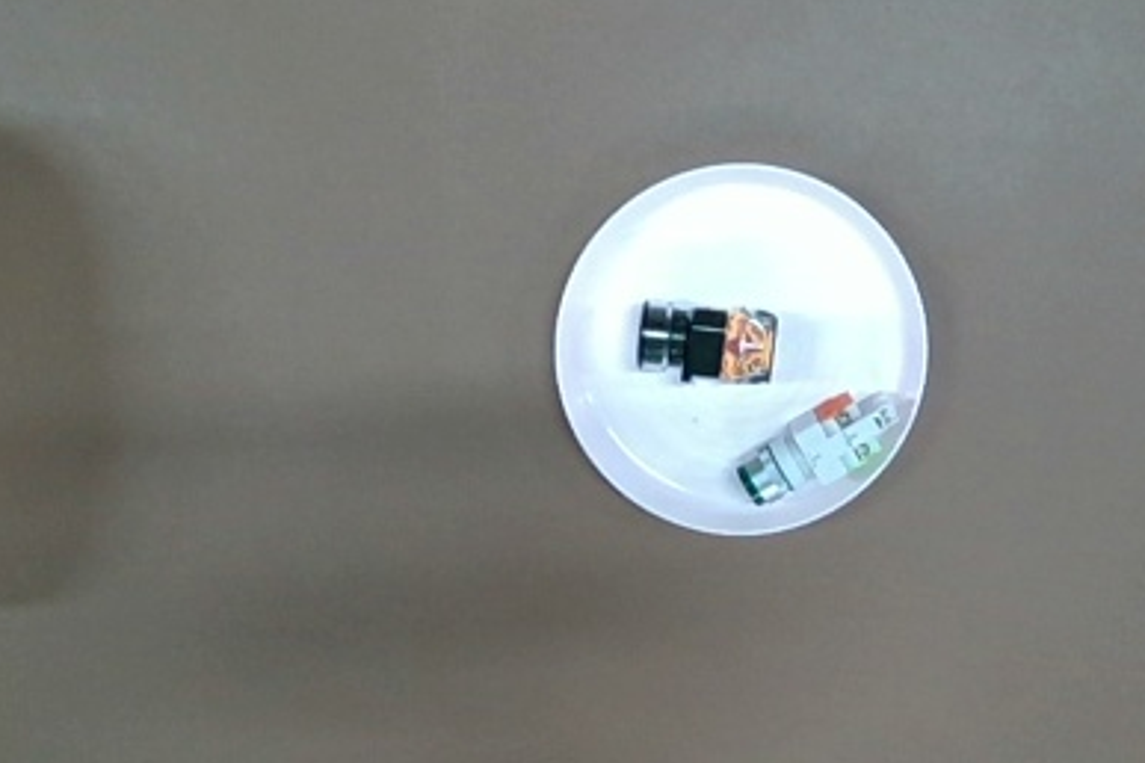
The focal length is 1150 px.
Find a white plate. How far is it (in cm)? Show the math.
Position in the image: (723, 235)
Edge pixels: (557, 348), (927, 348)
Size in pixels = 927 - 557 = 370 px
True size ≈ 18.5 cm
Distance from the camera = focal length * true size / size in pixels = 1150 * 18.5 / 370 = 57.5 cm
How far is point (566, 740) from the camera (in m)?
0.632
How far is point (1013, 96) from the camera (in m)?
0.554
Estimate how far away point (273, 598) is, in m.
0.621
